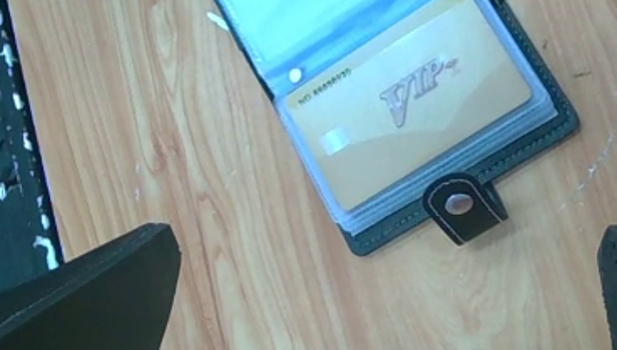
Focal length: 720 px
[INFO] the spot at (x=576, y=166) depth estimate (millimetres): 265
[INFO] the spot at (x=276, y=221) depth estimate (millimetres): 307
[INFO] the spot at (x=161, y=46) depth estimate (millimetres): 330
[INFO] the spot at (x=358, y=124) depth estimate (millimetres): 281
